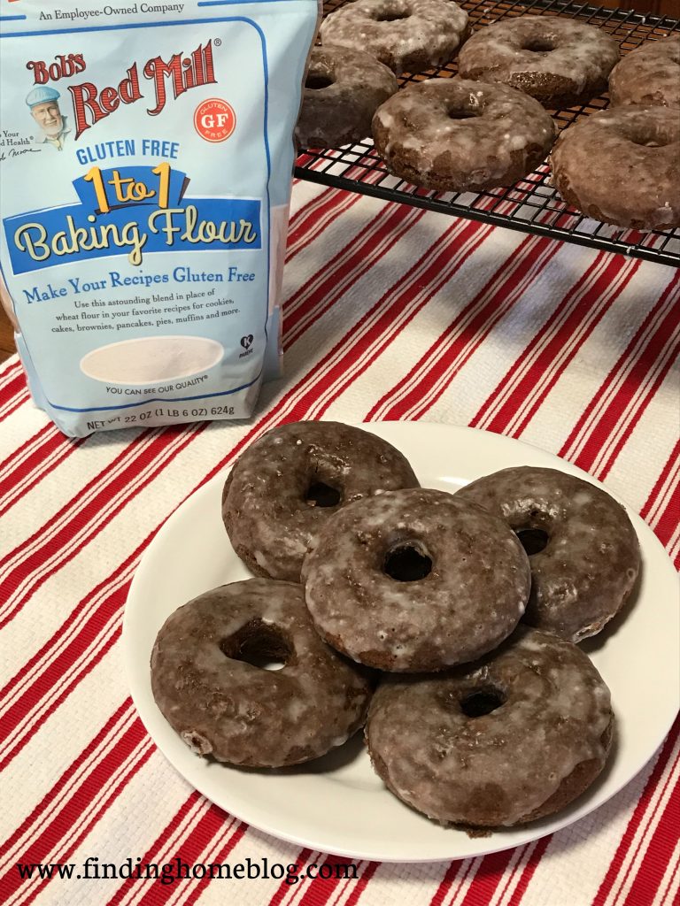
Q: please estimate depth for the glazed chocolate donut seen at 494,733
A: 47.8 centimetres
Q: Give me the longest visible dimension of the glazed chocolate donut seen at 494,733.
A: 8.1 centimetres
